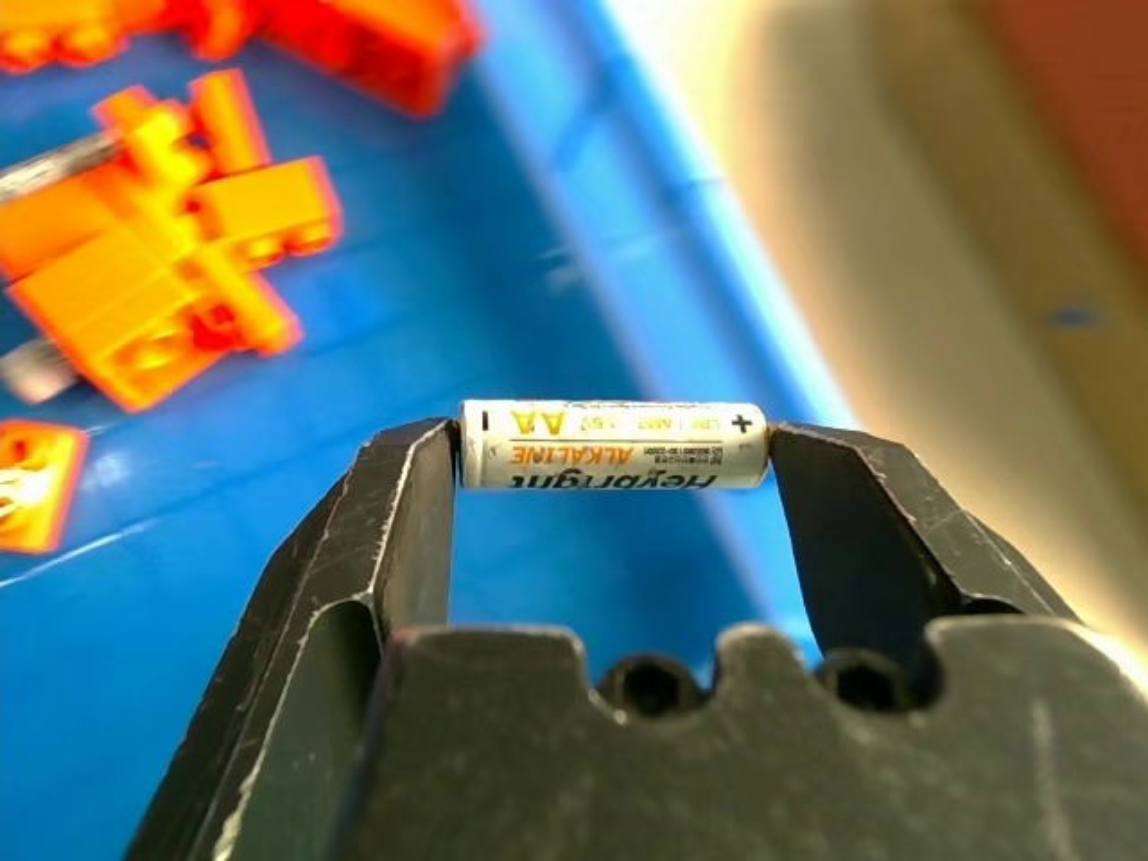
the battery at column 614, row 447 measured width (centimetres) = 1.3
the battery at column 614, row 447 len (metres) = 0.046
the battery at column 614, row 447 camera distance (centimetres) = 10.5
